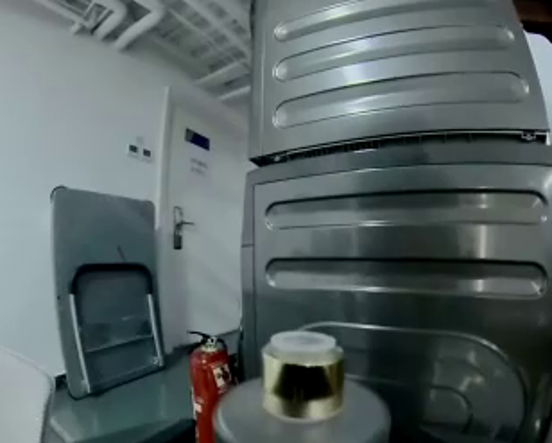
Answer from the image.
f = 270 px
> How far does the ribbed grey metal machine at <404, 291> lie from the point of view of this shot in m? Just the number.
0.34
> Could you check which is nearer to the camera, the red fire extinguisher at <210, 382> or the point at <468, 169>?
point at <468, 169>
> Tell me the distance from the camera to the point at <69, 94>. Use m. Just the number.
1.45
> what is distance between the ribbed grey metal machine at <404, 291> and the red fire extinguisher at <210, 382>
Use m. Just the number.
0.63
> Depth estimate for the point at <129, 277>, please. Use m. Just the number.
1.48
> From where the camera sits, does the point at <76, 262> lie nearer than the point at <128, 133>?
yes
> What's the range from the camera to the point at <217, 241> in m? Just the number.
2.48
